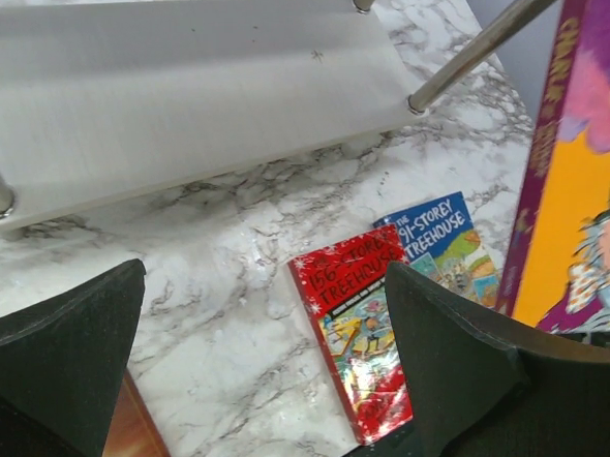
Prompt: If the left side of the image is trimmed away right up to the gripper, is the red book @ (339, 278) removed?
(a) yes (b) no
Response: (b) no

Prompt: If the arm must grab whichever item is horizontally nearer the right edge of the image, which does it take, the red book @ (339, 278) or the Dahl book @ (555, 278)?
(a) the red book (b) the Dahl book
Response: (b) the Dahl book

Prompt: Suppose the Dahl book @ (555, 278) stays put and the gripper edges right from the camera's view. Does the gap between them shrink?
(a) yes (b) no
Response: (a) yes

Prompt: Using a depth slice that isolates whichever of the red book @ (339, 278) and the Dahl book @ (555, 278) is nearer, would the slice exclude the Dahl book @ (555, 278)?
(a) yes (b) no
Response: (b) no

